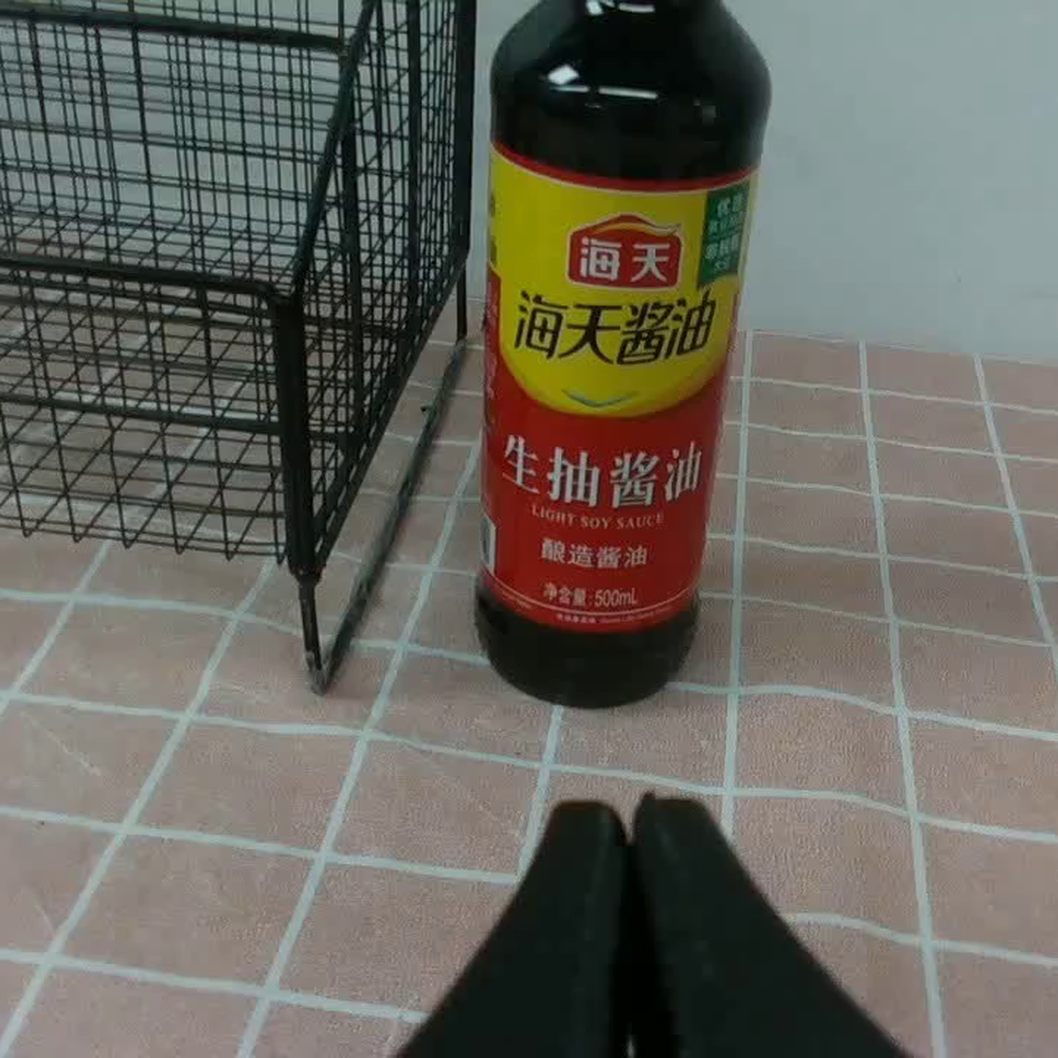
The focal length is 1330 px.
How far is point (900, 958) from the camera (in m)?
0.324
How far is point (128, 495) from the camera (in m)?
0.457
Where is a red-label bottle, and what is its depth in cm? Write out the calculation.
Position in the image: (612, 412)
Opposite edges: (485, 349), (728, 357)
Size in the image = √((728 - 485)² + (357 - 349)²) = 243 px
Physical size ≈ 6.0 cm
Depth = focal length × physical size / size in the image = 1330 × 6.0 / 243 = 32.8 cm
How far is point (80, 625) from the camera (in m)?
0.410
